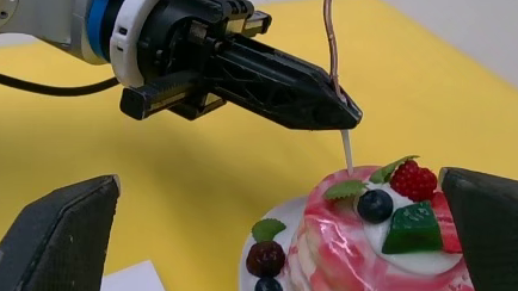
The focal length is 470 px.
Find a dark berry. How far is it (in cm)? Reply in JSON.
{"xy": [376, 204], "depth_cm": 19.6}
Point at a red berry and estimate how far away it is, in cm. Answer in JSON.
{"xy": [415, 181], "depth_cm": 20.3}
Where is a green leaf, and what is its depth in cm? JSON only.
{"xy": [267, 228], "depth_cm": 25.8}
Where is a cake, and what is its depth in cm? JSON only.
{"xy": [378, 282], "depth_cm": 18.6}
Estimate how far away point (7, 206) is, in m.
0.276
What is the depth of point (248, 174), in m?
0.316
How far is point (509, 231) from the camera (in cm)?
7.8
